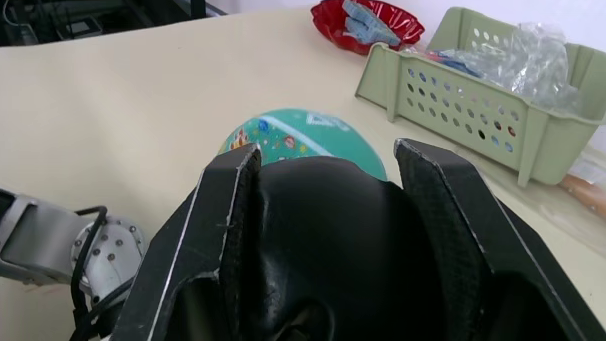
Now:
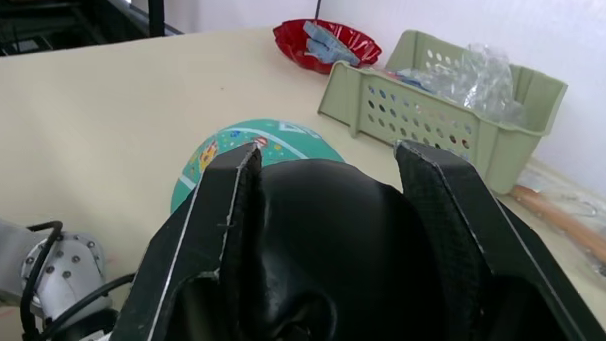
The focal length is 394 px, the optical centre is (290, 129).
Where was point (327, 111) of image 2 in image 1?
[365, 94]
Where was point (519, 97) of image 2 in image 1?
[575, 80]
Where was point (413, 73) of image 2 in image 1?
[457, 53]
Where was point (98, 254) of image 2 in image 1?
[140, 238]
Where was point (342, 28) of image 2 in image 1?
[383, 5]
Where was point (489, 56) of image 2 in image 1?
[542, 35]
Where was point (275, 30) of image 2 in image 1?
[313, 9]
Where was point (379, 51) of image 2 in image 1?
[422, 30]
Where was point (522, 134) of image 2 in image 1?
[576, 122]
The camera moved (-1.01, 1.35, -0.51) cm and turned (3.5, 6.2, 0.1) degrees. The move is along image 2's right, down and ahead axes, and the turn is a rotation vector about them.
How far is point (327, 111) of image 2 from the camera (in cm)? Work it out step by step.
In image 1: (365, 94)
Lens distortion: small
Corrected for the turn = (365, 94) rotated by (-3.5, -6.2, -0.1) degrees = (321, 118)
Disparity in y = 118 - 111 = 7 px, too small to triangulate
Estimated depth ~ 66.3 cm
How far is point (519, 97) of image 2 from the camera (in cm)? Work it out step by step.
In image 1: (575, 80)
Lens distortion: small
Corrected for the turn = (575, 80) rotated by (-3.5, -6.2, -0.1) degrees = (513, 106)
Disparity in y = 106 - 97 = 9 px, too small to triangulate
Estimated depth ~ 65.8 cm
